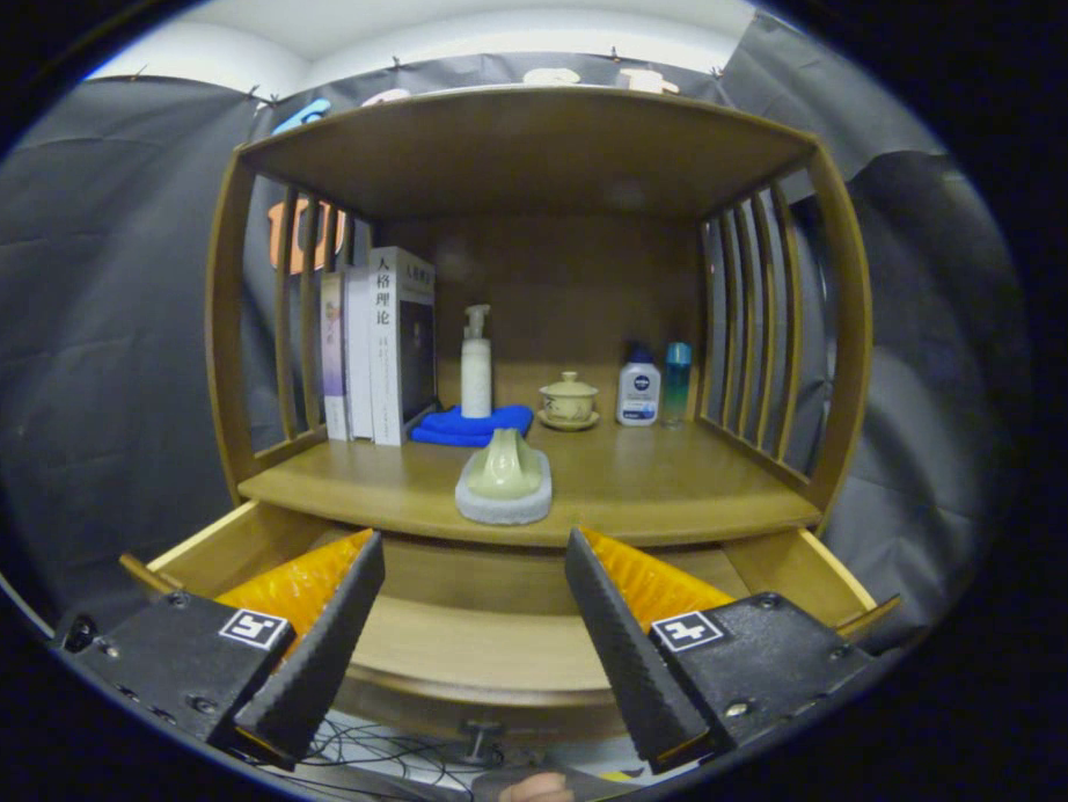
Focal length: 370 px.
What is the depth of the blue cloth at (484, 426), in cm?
45.9
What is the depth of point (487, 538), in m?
0.229
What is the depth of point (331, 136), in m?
0.248
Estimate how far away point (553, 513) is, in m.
0.254
